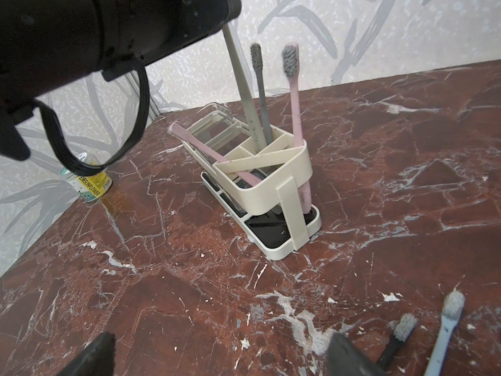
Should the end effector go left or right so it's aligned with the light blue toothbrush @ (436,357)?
right
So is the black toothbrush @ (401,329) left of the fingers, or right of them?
right
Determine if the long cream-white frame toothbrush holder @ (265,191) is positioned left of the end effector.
no
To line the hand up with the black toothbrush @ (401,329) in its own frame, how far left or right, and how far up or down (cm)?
right by 14.5 centimetres, down by 8.0 centimetres
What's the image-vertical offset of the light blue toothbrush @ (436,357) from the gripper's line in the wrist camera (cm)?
down by 8.8 centimetres
